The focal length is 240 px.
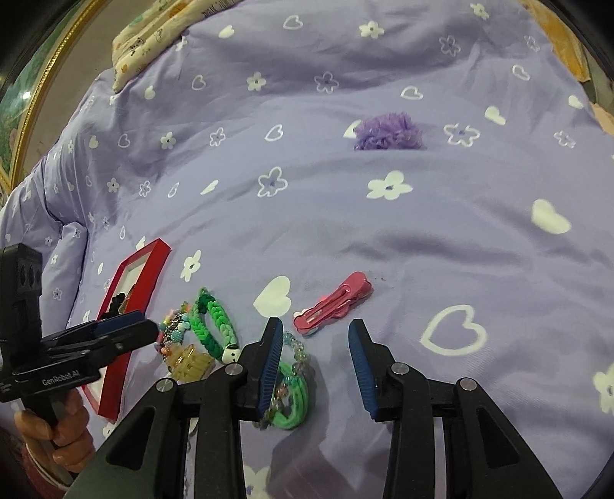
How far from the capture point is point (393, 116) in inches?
8.53

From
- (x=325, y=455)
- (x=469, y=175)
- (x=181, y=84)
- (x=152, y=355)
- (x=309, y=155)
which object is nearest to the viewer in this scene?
(x=325, y=455)

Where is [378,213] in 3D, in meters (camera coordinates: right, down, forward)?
(0.055, -0.041, 0.187)

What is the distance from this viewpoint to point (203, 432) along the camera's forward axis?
0.048 metres

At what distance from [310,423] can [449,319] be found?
10.2cm

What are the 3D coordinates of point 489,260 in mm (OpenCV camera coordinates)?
(121, -2, 128)

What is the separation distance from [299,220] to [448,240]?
0.446ft

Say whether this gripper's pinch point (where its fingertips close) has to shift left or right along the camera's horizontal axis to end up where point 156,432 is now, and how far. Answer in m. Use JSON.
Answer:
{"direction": "left", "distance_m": 0.046}

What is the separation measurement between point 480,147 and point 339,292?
0.216 meters

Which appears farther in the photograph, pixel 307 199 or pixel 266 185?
pixel 266 185

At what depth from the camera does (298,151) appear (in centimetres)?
30.3

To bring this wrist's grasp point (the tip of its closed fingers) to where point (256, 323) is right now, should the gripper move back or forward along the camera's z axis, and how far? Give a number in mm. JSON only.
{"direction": "forward", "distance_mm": 54}

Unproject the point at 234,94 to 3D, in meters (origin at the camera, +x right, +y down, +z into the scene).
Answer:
(-0.160, -0.347, 0.373)

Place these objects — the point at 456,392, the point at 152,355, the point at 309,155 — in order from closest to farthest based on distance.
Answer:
the point at 456,392 < the point at 152,355 < the point at 309,155

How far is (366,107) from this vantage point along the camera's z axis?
0.979ft

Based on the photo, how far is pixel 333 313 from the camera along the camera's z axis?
156 mm

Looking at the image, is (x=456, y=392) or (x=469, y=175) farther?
(x=469, y=175)

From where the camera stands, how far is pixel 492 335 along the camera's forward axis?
0.090 m

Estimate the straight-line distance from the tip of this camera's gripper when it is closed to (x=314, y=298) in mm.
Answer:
47

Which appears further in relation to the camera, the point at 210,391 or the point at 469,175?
the point at 469,175

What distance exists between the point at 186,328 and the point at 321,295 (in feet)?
0.484

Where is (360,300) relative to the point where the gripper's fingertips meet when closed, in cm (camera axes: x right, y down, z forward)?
(3.2, -1.1, 2.8)

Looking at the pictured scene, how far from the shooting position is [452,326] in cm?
11.2

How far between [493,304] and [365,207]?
0.131 meters

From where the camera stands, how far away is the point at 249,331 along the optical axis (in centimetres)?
18.2

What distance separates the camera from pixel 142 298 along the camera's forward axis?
0.270 m

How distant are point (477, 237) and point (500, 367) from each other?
9.4 centimetres
